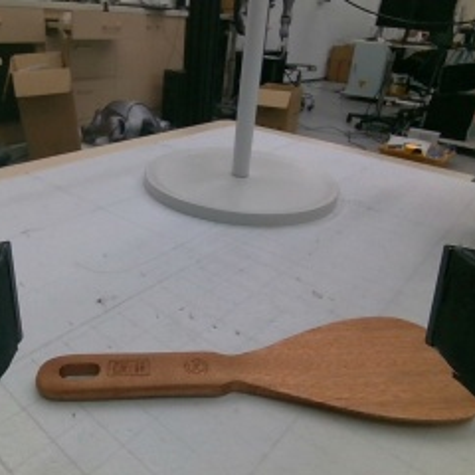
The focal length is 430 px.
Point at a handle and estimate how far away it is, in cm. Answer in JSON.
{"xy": [137, 375], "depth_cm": 21.2}
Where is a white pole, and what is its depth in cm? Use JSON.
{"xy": [258, 48], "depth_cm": 40.9}
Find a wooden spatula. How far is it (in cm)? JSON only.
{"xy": [359, 367], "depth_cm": 22.8}
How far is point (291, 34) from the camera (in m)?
4.375
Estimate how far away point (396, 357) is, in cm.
23.5
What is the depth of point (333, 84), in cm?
461.9
